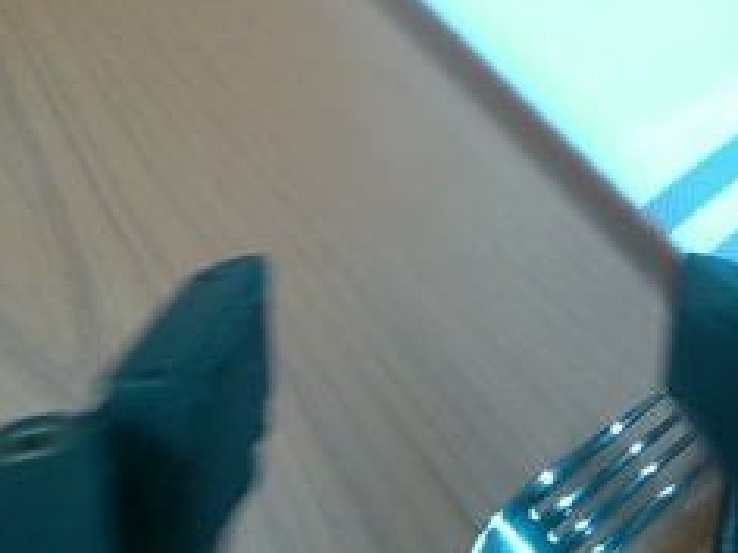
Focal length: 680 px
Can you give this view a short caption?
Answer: Fork on a wooden surface
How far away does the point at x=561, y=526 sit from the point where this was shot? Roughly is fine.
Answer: Approximately 163 millimetres.
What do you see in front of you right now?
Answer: I see a shiny metal fork on a wood-grain surface between my dark gripper fingers, with a bright, pale item with blue stripes at the upper right.
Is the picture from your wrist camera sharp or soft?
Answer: Soft and somewhat blurry
